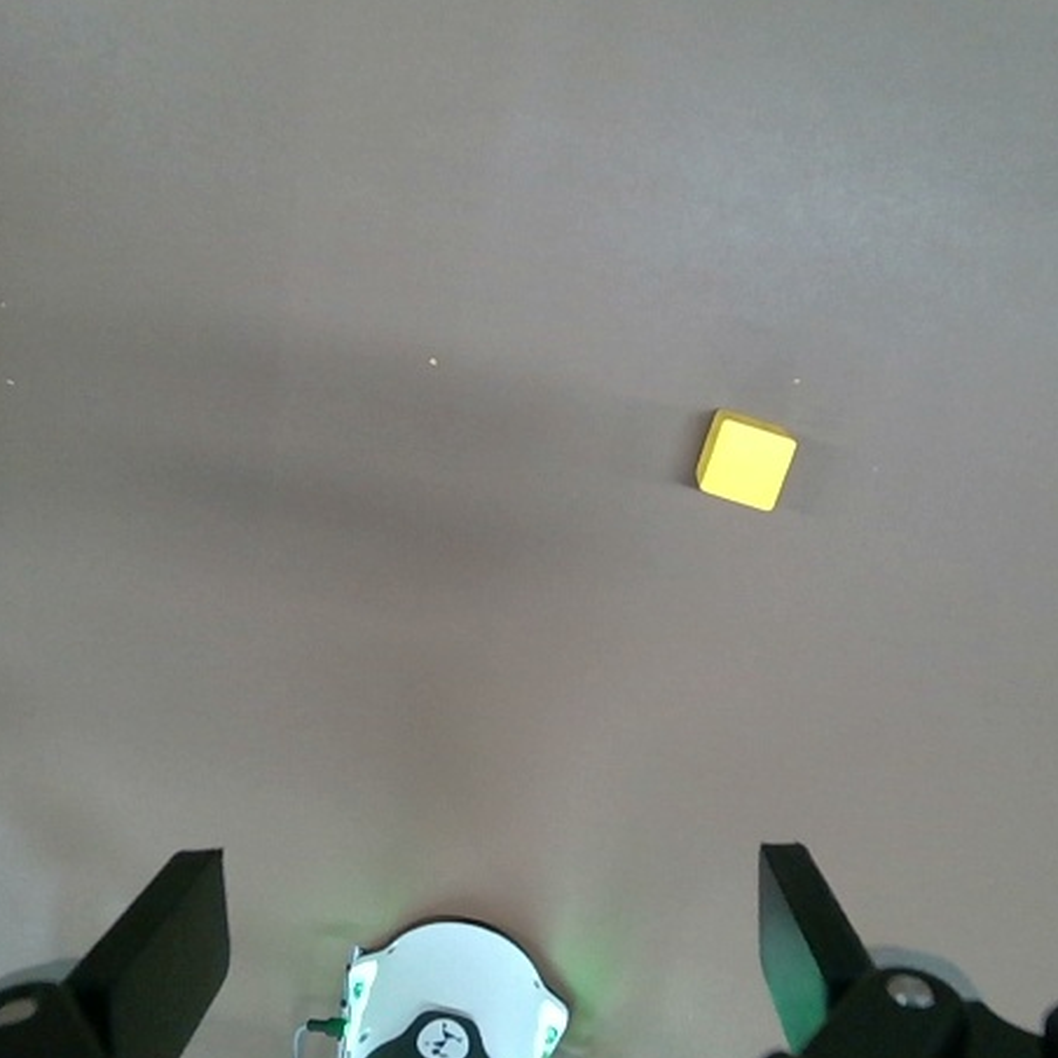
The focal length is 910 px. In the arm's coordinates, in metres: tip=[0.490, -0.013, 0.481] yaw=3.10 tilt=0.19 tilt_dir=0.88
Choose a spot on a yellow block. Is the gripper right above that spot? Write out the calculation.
Yellow block: pixel (745, 459)
Where the gripper would land: (609, 435)
Error right in the image ≈ 0.088 m
Error up in the image ≈ -0.008 m
Image right, in the arm's axes = (cos(yaw), sin(yaw)) = (cos(3.10), sin(3.10)) = (-0.999, 0.042)
Image up, in the arm's axes = (-sin(yaw), cos(yaw)) = (-0.042, -0.999)
Move = error right × image right + error up × image up = 0.088 × (-0.999, 0.042) + (-0.008) × (-0.042, -0.999) = (-0.088, 0.012) m
Target = tip + move = (0.490, -0.013) + (-0.088, 0.012) = (0.402, -0.001) m
Distance to move = √((-0.088)² + 0.012²) = 0.089 m
Lined up (within 0.02 m)? 0.089 ≥ 0.02, so no
